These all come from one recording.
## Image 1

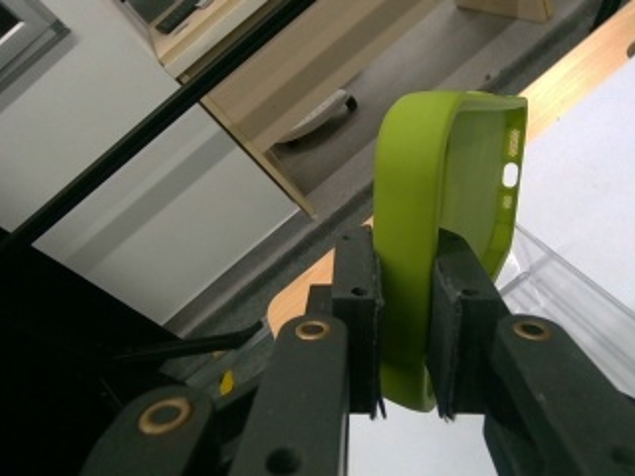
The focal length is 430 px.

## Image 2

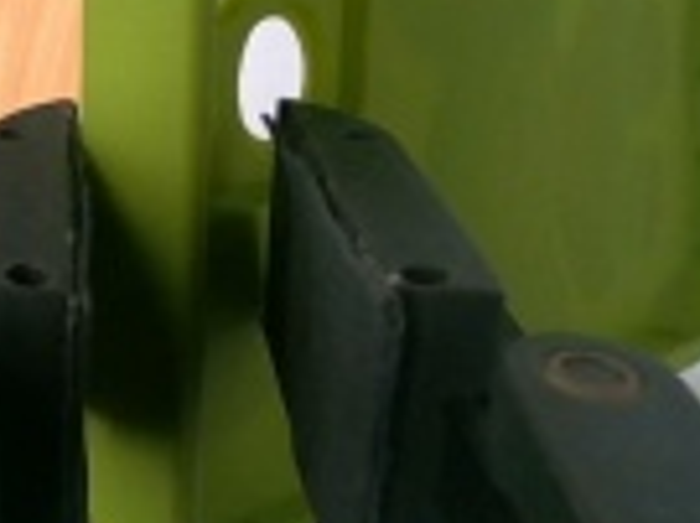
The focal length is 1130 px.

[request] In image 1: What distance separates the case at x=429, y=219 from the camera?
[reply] It's roughly 0.09 m from the lens.
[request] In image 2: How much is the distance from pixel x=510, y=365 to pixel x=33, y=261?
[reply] Somewhere around 0.03 m.
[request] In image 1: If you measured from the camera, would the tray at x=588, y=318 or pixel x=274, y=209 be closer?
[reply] the tray at x=588, y=318
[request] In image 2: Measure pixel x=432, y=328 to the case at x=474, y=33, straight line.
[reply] It comes to 0.09 m.
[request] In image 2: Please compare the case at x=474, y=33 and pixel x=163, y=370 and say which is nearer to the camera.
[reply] Pixel x=163, y=370.
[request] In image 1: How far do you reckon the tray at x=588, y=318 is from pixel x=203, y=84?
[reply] Estimated: 0.91 m.
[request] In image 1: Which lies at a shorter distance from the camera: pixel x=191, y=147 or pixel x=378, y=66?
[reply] Pixel x=191, y=147 is nearer.
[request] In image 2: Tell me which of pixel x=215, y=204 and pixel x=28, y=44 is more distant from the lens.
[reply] Pixel x=28, y=44 is further.
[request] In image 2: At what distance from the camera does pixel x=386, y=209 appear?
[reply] Looks like 0.09 m.
